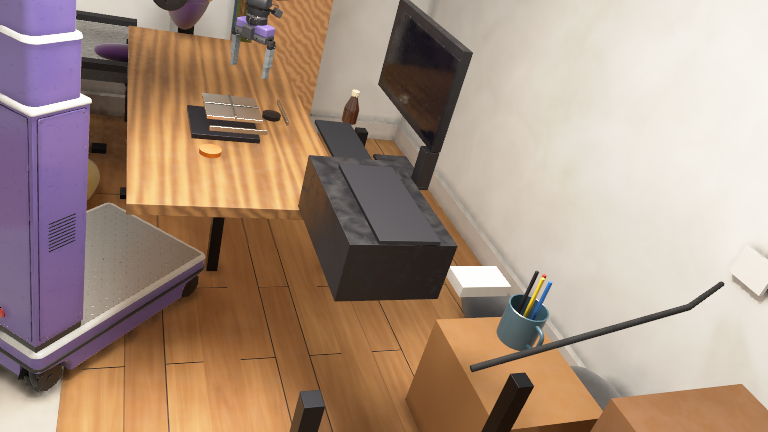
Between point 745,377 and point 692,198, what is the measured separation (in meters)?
0.59

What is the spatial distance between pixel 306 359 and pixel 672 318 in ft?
4.34

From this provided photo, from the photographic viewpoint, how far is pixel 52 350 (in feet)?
5.99

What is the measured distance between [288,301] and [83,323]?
33.24 inches

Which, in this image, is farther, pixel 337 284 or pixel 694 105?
pixel 694 105

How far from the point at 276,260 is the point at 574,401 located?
1448 mm

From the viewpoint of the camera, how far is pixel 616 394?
224.3 cm

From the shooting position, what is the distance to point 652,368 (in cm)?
220.7

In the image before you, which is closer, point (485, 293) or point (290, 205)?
point (485, 293)

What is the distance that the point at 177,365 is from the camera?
214.8 centimetres

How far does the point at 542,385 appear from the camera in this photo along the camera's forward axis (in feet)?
6.34

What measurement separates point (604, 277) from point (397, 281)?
1268 millimetres

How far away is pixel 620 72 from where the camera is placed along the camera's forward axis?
2.39 meters

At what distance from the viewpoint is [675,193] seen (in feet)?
7.02

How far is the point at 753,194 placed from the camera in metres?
1.88

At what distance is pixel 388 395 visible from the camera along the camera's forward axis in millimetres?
2277

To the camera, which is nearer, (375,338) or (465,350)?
(465,350)

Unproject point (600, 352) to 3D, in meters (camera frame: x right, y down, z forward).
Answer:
(0.862, 0.543, 2.444)

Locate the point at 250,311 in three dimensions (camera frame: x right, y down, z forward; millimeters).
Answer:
(-537, 384, 2470)

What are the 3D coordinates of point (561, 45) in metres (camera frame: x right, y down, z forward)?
(0.786, -0.755, 2.721)

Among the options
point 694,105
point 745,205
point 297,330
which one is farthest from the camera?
point 297,330

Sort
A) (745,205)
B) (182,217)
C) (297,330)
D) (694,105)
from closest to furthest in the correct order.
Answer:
(745,205) → (694,105) → (297,330) → (182,217)

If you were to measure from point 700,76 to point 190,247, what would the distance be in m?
1.95
